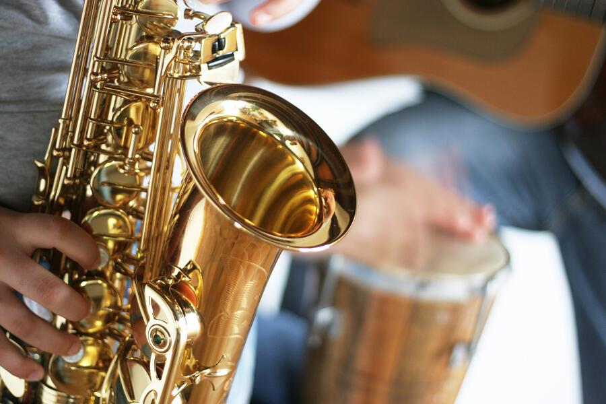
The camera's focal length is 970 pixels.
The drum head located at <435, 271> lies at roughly 1001 mm from the camera.
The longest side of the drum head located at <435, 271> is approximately 185 mm.
